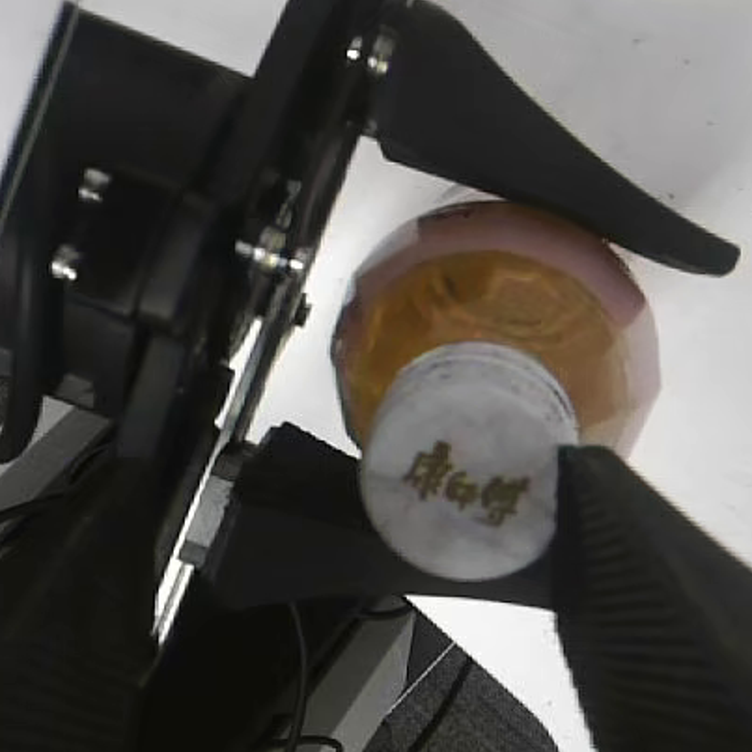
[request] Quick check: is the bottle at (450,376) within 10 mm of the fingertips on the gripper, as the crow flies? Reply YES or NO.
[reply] NO
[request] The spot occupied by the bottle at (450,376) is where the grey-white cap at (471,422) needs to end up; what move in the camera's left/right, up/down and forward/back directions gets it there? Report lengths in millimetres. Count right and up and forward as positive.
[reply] -3, 6, 3
